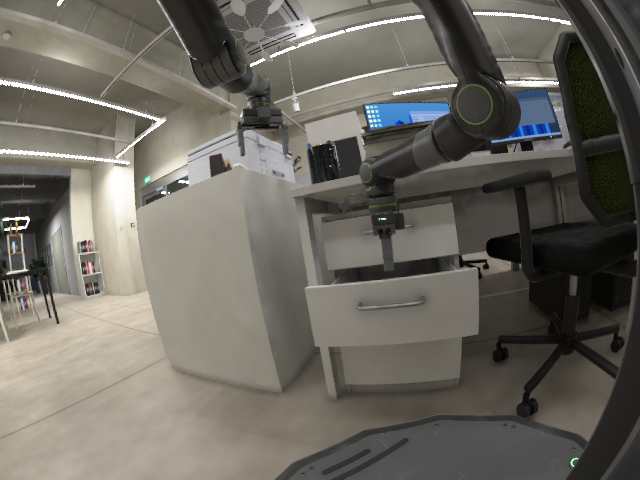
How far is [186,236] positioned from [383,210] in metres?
0.79

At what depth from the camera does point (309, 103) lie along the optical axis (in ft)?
16.09

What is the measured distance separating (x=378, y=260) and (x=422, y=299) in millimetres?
250

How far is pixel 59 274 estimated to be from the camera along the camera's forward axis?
198.71 inches

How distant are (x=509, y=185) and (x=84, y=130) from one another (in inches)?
266.65

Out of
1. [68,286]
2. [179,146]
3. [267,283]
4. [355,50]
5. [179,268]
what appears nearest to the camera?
[267,283]

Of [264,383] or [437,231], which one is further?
[264,383]

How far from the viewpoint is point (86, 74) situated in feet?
6.92

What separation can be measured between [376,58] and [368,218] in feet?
15.31

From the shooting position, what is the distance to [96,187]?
3.90m

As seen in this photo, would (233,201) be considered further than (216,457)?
Yes

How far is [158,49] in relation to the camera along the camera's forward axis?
2213 millimetres

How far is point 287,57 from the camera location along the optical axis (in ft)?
11.65

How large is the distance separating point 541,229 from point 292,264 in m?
1.03

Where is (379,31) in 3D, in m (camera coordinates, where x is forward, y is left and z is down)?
(3.034, -0.963, -3.376)

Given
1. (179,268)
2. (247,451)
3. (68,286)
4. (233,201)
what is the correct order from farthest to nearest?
(68,286)
(179,268)
(233,201)
(247,451)

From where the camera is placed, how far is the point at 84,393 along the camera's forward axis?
0.69 metres

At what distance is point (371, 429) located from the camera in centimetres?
33.6

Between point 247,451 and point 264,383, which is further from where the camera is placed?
point 264,383

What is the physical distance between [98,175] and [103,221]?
108.0cm

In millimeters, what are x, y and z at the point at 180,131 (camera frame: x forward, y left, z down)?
(4182, 2777, -2160)

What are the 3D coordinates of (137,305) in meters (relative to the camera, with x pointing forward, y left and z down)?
(2.783, 2.526, 0.907)

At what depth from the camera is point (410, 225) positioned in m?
0.65
